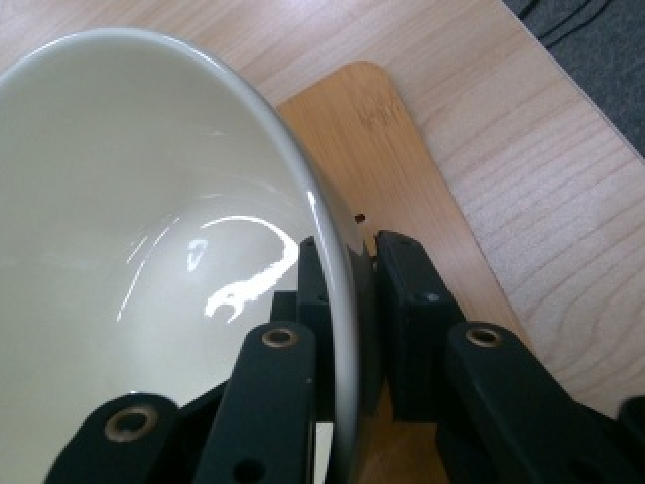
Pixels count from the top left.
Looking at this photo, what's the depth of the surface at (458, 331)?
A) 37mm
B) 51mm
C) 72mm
C
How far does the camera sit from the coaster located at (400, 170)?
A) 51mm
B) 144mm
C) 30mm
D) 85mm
B
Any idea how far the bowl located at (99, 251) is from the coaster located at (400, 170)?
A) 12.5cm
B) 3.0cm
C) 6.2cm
A
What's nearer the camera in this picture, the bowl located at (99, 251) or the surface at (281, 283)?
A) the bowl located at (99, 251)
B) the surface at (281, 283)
B
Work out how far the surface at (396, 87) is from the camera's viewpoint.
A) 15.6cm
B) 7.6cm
A
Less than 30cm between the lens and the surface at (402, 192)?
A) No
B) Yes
B
